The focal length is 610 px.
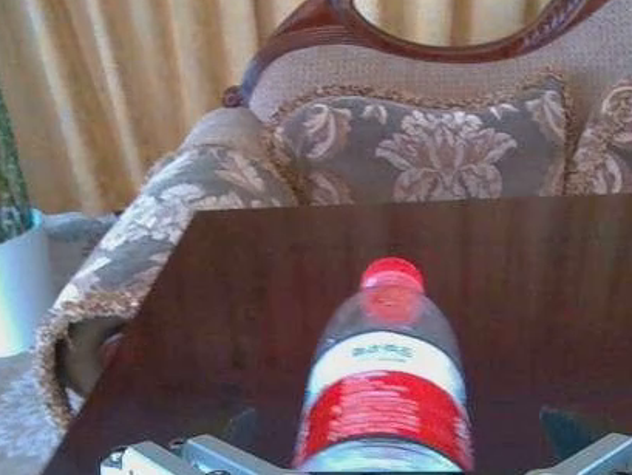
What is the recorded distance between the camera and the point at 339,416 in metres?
0.20

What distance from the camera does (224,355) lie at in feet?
1.10

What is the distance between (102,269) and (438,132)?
809 millimetres

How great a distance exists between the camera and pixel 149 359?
0.34 m

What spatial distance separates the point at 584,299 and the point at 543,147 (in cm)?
111.8

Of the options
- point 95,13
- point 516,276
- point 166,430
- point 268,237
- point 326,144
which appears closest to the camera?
point 166,430

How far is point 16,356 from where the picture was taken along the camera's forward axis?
1.77 meters

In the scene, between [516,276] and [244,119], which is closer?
[516,276]

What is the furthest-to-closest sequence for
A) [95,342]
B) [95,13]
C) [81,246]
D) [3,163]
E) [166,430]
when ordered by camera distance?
[81,246] → [95,13] → [3,163] → [95,342] → [166,430]

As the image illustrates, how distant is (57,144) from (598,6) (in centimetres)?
181.6

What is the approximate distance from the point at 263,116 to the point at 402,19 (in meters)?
0.77

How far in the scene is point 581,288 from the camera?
35.4cm

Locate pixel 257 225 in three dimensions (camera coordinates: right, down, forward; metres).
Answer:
(-0.044, -0.009, 0.478)

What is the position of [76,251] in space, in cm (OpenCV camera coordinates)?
(-87.1, 5.5, 230.7)

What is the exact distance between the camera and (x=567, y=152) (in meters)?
1.39

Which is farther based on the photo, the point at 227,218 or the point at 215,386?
the point at 227,218

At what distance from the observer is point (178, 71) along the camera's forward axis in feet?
7.16

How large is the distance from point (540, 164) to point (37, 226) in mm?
1343

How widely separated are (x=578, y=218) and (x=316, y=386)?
0.947ft

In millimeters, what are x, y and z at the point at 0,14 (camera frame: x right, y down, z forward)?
(-1013, -716, 2103)

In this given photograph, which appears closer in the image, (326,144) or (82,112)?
(326,144)

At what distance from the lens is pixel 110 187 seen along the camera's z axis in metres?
2.35

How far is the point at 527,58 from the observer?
1.51 m
